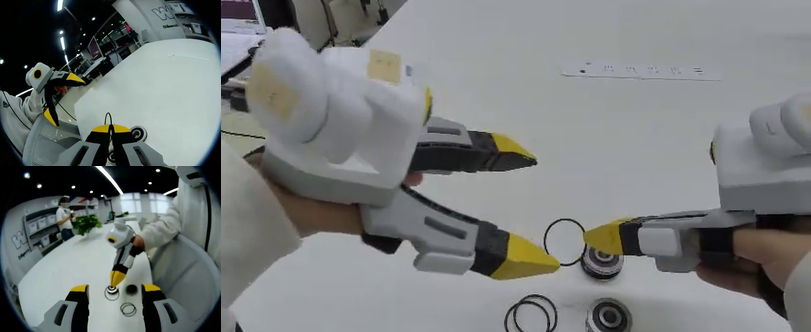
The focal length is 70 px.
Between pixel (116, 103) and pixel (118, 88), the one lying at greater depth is pixel (118, 88).
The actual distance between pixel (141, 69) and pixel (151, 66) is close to 5.8 centimetres.
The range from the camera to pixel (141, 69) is 34.9 centimetres.
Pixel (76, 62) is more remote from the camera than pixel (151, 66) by 319.3 centimetres.
